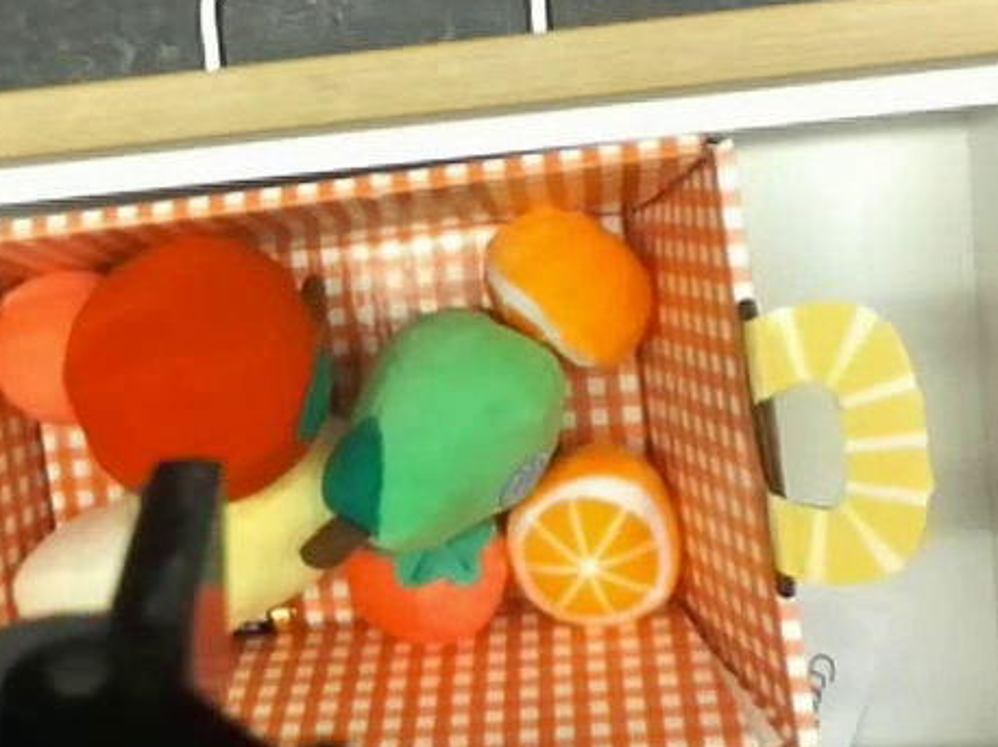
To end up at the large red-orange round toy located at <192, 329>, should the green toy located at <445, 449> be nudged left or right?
left

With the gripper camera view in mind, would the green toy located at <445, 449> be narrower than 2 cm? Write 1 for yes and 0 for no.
0

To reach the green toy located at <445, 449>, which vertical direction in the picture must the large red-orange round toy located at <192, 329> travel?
down

